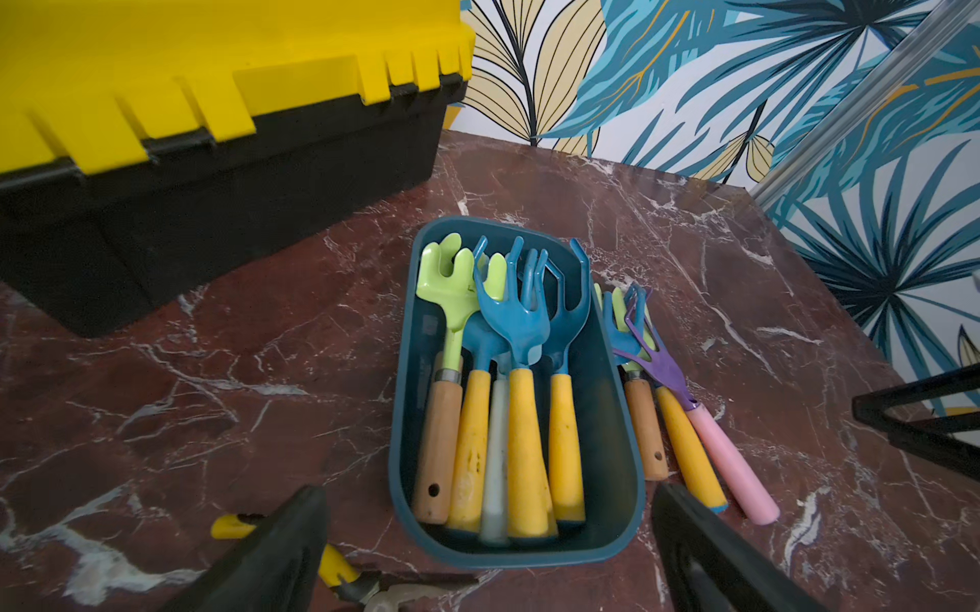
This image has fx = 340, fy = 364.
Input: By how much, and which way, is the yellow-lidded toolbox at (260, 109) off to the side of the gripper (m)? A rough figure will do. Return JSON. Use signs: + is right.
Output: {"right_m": -0.13}
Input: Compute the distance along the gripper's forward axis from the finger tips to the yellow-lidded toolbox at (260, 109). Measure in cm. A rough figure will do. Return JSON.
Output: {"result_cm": 16}
